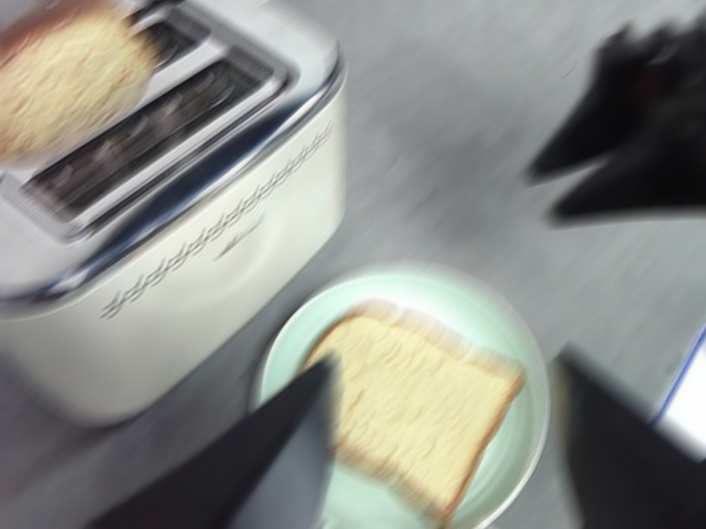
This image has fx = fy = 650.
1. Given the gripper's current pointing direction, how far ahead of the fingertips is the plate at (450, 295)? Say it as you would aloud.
Thirty-seven centimetres
